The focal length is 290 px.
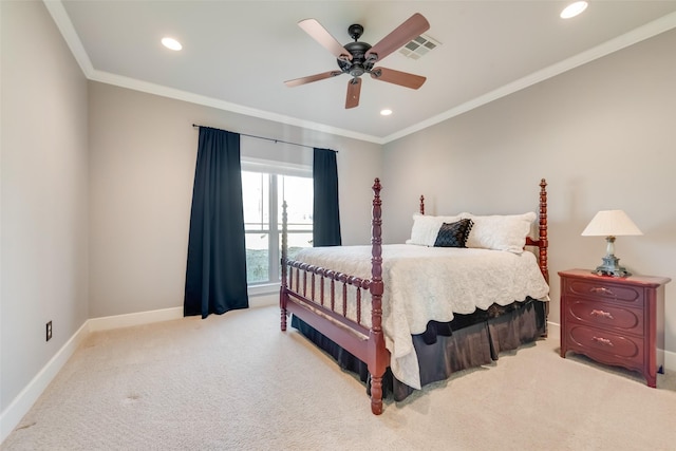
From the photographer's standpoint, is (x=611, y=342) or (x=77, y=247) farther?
(x=77, y=247)

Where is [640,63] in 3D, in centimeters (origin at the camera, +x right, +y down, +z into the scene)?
(247, -132, 233)

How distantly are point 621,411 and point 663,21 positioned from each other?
2.81m

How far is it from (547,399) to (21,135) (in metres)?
3.58

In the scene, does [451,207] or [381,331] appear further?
[451,207]

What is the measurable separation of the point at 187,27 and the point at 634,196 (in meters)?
3.87

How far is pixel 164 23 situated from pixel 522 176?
11.9 feet

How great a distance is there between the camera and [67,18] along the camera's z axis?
215 cm

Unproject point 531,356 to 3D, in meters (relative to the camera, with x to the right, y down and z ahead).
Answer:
(1.65, 1.12, 2.44)

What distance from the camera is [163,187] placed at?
330cm

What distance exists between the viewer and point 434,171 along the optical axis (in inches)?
162

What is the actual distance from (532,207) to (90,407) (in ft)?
13.1

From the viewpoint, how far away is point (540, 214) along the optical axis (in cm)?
284

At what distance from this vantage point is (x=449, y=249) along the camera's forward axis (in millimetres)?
2811

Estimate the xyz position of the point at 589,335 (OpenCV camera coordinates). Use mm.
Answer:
(1968, 858, 2232)

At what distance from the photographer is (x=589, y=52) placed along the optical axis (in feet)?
8.34

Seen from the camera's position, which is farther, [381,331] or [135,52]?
[135,52]

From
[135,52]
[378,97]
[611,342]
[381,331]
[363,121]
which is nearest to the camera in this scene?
[381,331]

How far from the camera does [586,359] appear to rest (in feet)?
7.74

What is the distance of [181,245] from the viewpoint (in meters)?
3.40

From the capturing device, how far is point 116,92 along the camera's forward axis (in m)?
3.04

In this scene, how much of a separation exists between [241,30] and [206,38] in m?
0.34

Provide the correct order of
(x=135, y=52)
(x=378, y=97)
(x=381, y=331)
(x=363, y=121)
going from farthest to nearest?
1. (x=363, y=121)
2. (x=378, y=97)
3. (x=135, y=52)
4. (x=381, y=331)
